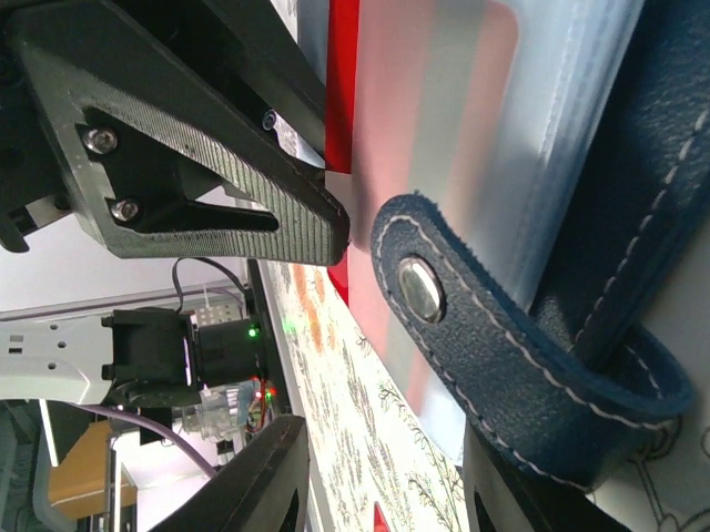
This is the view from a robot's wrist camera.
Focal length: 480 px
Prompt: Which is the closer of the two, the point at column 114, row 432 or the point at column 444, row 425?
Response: The point at column 444, row 425

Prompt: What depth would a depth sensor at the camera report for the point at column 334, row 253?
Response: 10.7 cm

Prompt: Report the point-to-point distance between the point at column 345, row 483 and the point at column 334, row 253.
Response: 18.4 cm

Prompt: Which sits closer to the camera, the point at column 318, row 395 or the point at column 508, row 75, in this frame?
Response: The point at column 508, row 75

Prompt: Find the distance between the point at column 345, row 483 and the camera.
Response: 24.9 cm

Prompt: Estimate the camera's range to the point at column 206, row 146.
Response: 10.2 cm

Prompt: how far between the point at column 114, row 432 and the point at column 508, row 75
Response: 407.9 cm

